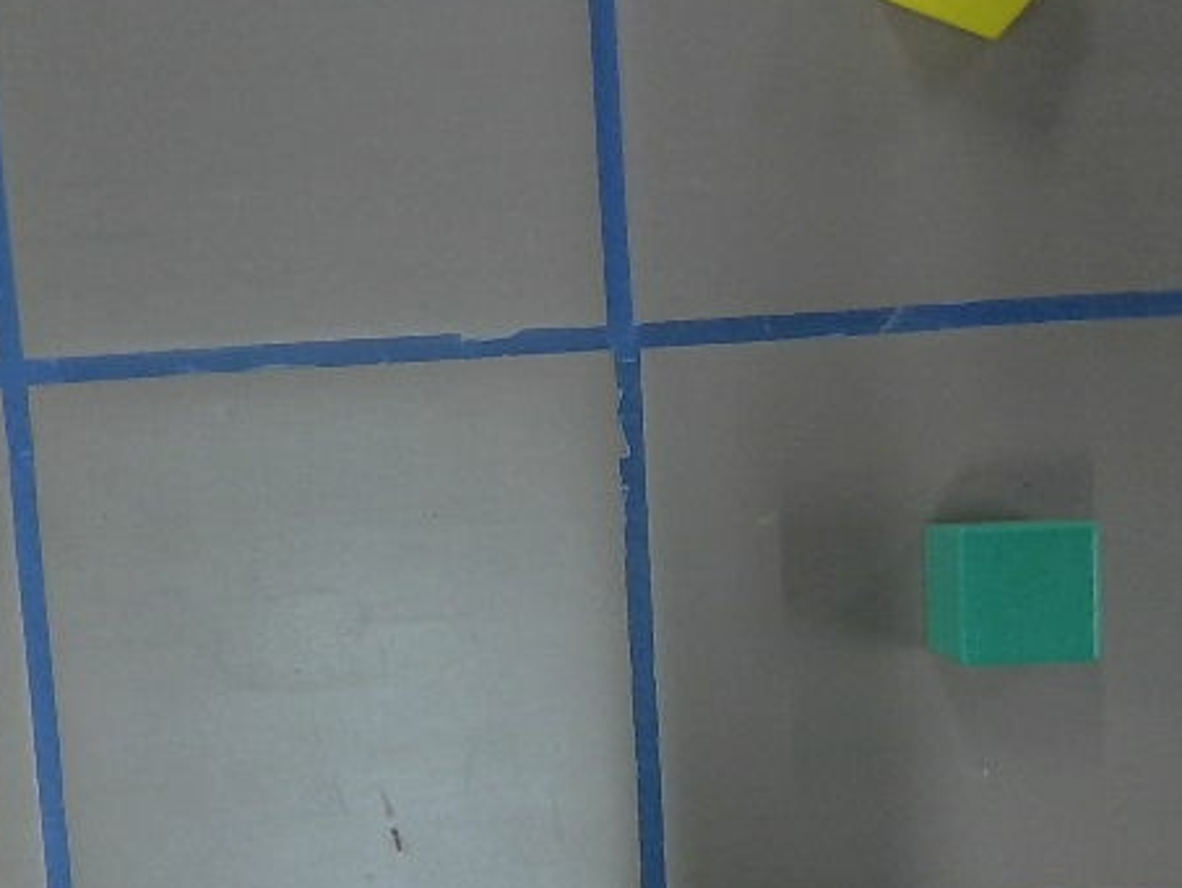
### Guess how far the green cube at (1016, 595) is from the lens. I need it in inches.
16.7

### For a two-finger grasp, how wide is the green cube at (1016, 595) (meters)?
0.061

